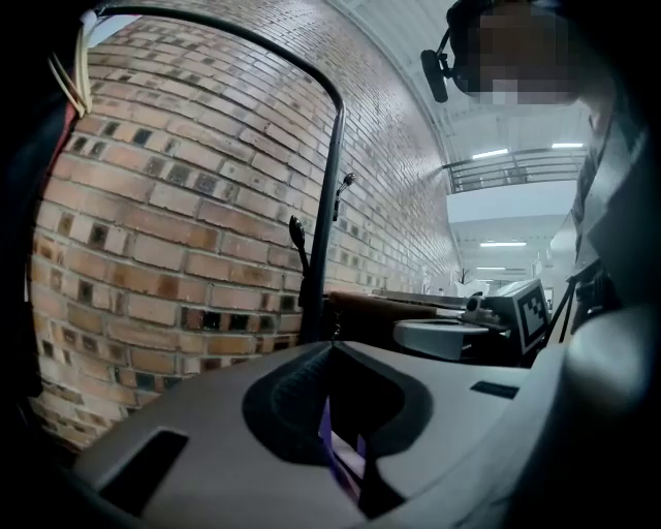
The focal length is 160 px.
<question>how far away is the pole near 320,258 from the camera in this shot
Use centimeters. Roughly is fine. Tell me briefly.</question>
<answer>The pole near 320,258 appears at a camera distance of 22 centimeters.</answer>
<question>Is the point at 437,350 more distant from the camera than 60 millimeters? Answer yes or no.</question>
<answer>yes</answer>
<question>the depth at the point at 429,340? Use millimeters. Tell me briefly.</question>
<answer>Seen from the camera, the point at 429,340 lies at a depth of 130 millimeters.</answer>
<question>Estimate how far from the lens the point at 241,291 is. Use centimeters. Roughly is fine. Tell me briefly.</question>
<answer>Seen from the camera, the point at 241,291 lies at a depth of 35 centimeters.</answer>
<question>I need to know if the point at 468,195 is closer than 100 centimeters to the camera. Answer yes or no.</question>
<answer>no</answer>
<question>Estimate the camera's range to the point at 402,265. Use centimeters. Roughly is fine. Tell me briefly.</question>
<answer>The camera is separated from the point at 402,265 by 96 centimeters.</answer>
